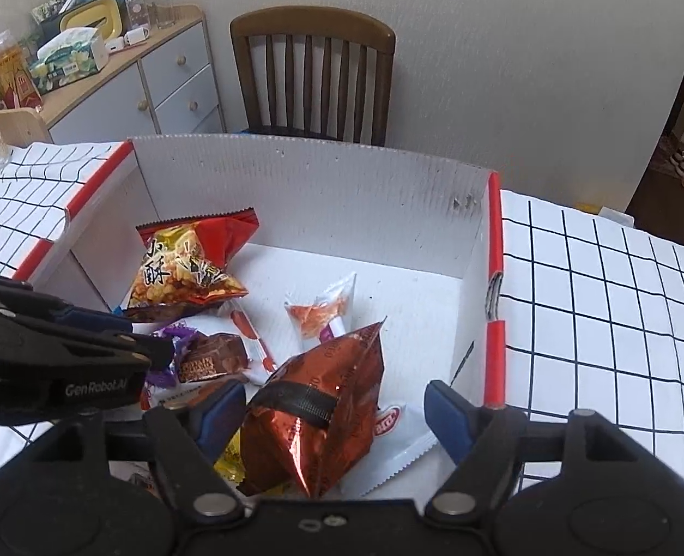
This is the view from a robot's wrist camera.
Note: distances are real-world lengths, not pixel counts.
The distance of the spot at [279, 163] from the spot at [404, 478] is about 21.9cm.
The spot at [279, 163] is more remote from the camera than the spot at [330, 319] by 4.9cm.
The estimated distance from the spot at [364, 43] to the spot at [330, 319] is 78.0cm.
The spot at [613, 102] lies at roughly 80.3cm from the camera.
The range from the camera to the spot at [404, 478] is 21.0cm.
